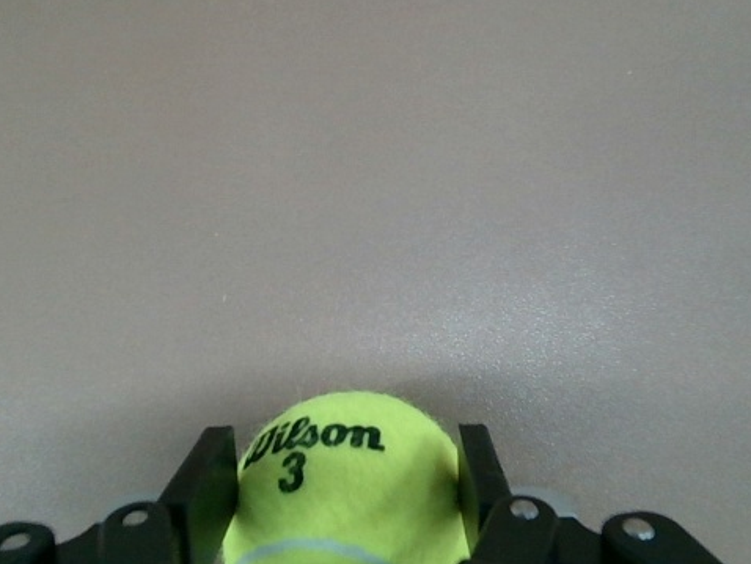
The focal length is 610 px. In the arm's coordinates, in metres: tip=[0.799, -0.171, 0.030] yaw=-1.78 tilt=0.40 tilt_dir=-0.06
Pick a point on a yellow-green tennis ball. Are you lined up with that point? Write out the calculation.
Yellow-green tennis ball: at (346, 530)
Where the gripper would land: (347, 467)
Error right in the image ~ 0.002 m
Error up in the image ~ -0.012 m
Image right, in the arm's axes = (cos(yaw), sin(yaw)) = (cos(-1.78), sin(-1.78)) = (-0.208, -0.978)
Image up, in the arm's axes = (-sin(yaw), cos(yaw)) = (0.978, -0.208)
Move = error right * image right + error up * image up = 0.002 * (-0.208, -0.978) + (-0.012) * (0.978, -0.208) = (-0.012, 0.001) m
New position = tip + move = (0.799, -0.171) + (-0.012, 0.001) = (0.787, -0.170) m
Distance to move = sqrt((-0.012)**2 + 0.001**2) = 0.012 m
Lined up (within 0.02 m)? 0.012 < 0.02, so yes
